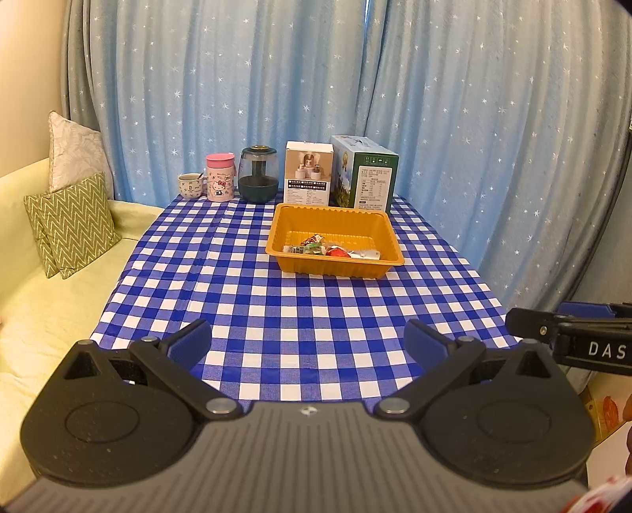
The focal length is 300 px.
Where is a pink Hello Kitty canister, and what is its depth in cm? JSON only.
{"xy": [220, 178], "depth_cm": 85.3}
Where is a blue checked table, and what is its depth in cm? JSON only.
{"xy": [277, 316], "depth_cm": 49.8}
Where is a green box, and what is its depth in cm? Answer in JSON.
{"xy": [365, 178], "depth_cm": 75.0}
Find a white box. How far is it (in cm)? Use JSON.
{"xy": [308, 174], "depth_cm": 81.9}
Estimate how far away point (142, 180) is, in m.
1.285
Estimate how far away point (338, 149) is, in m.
0.848
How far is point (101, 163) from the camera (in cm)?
116.4
